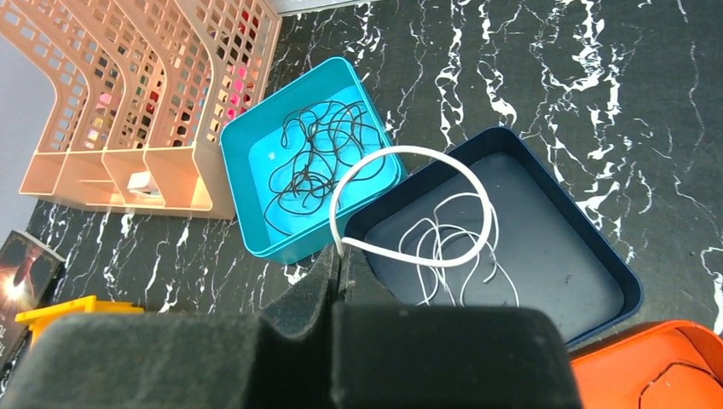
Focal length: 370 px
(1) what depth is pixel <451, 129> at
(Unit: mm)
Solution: 407
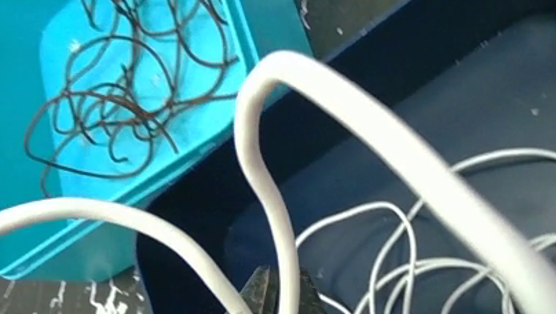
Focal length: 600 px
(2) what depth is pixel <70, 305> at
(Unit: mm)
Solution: 348
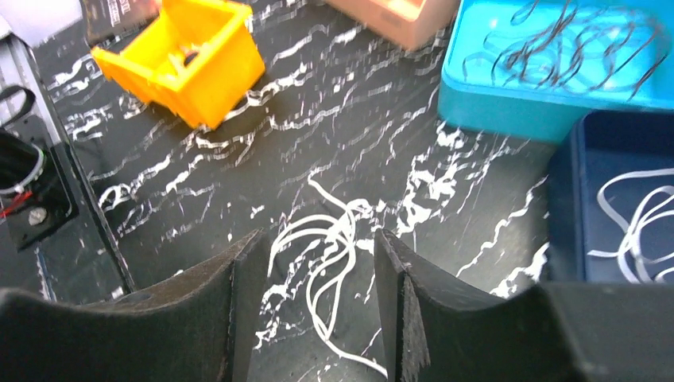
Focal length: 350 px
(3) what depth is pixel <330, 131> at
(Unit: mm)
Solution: 361
